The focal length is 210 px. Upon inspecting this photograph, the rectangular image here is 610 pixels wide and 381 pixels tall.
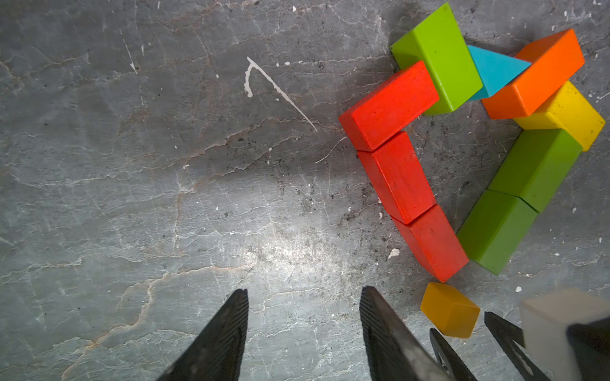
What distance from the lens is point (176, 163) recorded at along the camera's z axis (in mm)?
156

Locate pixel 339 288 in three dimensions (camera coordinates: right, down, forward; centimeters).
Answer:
(3.2, 8.9, 19.5)

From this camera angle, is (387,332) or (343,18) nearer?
(387,332)

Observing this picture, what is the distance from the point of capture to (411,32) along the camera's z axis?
14.0 cm

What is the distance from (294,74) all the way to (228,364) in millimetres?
160

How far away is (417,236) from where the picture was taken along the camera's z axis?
16.5cm

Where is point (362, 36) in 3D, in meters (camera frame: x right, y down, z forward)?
(0.044, -0.104, 0.162)

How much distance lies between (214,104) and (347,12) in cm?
11.6

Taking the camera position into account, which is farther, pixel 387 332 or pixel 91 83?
pixel 91 83

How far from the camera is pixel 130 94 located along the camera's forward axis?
0.145m

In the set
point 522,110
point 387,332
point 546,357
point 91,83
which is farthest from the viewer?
point 522,110

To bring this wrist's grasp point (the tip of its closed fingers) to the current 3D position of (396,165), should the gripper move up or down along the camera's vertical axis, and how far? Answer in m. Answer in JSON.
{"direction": "up", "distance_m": 0.063}

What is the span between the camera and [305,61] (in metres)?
0.158

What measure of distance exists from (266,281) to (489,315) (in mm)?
202

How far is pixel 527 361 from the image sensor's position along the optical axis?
0.169 metres

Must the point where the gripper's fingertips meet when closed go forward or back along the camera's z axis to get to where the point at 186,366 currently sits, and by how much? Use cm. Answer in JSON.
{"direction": "back", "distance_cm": 4.3}

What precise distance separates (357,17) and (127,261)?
24.4cm

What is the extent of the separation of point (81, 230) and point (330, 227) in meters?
0.186

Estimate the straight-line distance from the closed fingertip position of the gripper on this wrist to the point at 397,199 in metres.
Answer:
0.100

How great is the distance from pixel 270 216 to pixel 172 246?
0.078 m

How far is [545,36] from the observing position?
0.607 ft

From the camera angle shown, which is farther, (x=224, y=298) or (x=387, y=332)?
(x=224, y=298)

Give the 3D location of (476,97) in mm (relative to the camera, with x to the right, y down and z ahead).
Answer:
(131, -62, 163)

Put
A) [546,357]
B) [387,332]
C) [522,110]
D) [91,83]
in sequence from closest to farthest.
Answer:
[387,332]
[546,357]
[91,83]
[522,110]

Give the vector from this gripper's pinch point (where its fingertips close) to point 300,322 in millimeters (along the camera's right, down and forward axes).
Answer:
(-4, 67, 99)

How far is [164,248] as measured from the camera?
16.5cm

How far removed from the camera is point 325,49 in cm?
15.9
